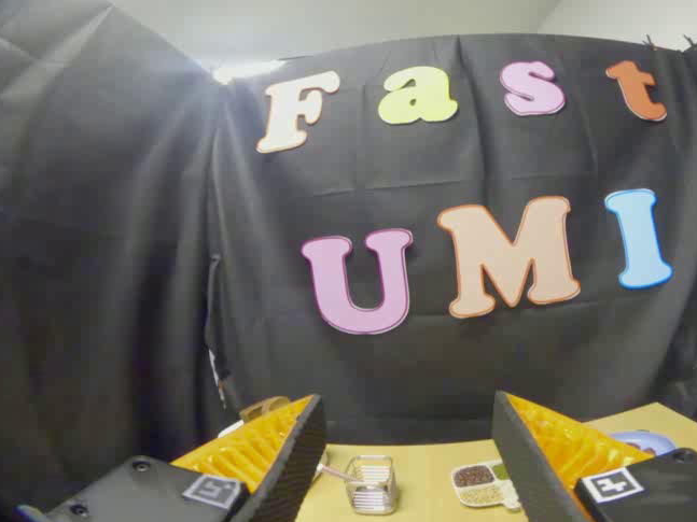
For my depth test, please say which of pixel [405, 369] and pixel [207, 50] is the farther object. I think pixel [207, 50].
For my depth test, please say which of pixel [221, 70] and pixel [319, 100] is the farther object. I think pixel [221, 70].
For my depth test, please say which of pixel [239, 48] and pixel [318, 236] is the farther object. I think pixel [239, 48].
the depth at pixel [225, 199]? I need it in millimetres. Somewhere near 978 millimetres.
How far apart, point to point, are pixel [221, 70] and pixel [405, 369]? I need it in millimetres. Around 1342 millimetres, point to point.
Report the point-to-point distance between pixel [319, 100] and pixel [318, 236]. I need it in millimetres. approx 481 millimetres
